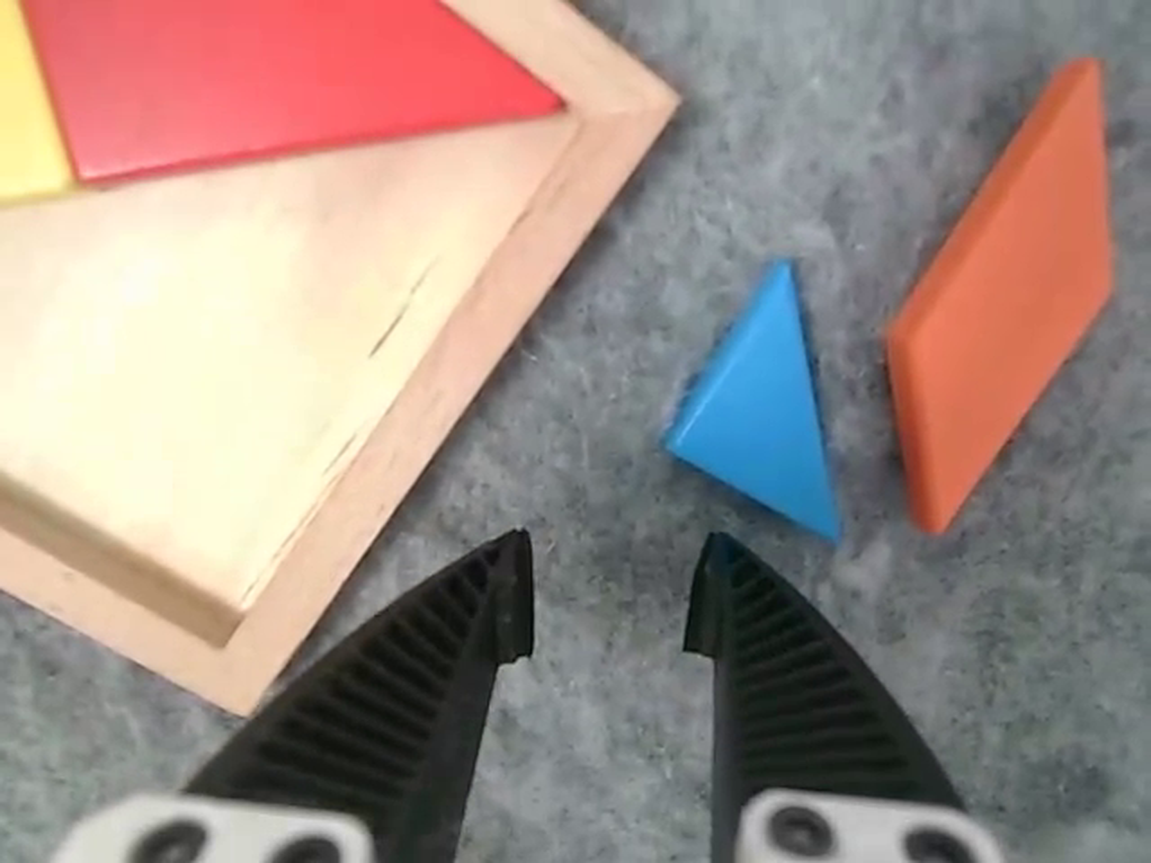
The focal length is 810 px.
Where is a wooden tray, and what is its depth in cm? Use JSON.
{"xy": [245, 351], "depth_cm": 12.7}
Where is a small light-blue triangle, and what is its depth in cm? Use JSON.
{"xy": [745, 427], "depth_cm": 12.8}
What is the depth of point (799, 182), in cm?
12.7
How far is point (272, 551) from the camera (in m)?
0.137
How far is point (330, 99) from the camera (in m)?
0.113
